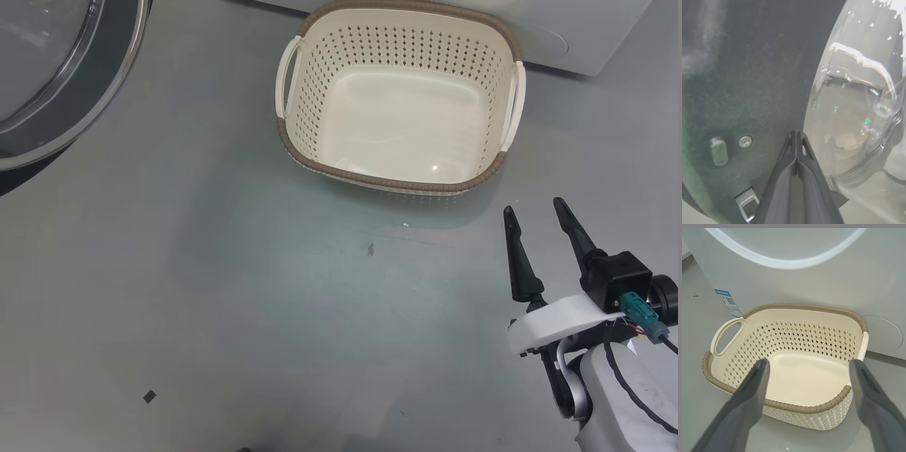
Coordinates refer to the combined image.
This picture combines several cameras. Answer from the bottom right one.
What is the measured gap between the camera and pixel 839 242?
278mm

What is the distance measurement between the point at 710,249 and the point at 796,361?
0.287 m

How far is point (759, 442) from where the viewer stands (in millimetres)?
338

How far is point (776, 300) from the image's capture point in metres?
0.420

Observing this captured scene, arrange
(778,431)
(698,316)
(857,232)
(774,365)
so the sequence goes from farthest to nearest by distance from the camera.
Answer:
(698,316), (774,365), (778,431), (857,232)

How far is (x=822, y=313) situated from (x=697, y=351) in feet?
1.207

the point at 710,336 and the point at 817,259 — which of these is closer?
the point at 817,259

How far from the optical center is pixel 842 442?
307mm

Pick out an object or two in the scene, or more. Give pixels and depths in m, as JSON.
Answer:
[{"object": "little blue sticker", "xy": [727, 302], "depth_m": 0.525}, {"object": "basket", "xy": [805, 408], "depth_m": 0.246}]

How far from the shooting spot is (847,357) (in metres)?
0.392

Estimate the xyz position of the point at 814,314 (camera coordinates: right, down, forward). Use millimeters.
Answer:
(37, -46, 375)

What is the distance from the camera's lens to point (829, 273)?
31.1 cm

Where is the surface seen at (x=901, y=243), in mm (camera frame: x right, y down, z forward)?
(123, -111, 233)

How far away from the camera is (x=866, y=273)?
0.922 ft

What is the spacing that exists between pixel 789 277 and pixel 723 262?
157 millimetres

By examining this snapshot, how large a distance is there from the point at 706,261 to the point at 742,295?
0.102m

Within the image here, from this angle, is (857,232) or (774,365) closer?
(857,232)

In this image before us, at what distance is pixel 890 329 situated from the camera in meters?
0.330
